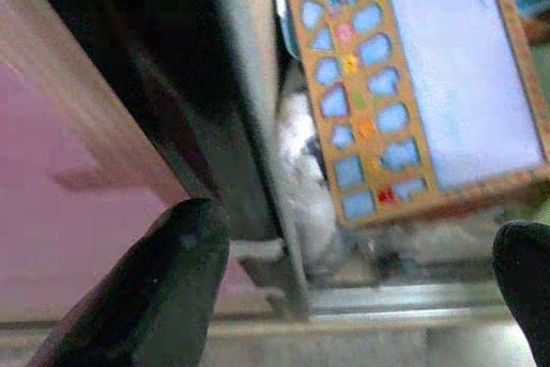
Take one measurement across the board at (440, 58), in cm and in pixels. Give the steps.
Actual size: about 16.8 cm
Endpoints: (310, 90), (525, 38)
Apparent size = sqrt((525 - 310)^2 + (90 - 38)^2) = 221 px
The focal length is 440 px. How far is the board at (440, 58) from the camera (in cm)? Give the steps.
Depth = focal length * actual size / apparent size = 440 * 16.8 / 221 = 33.4 cm
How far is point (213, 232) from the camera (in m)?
0.090
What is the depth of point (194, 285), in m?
0.079
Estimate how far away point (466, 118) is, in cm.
33.1
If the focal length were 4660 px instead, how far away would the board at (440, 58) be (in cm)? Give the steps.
Depth = focal length * actual size / apparent size = 4660 * 16.8 / 221 = 354.2 cm
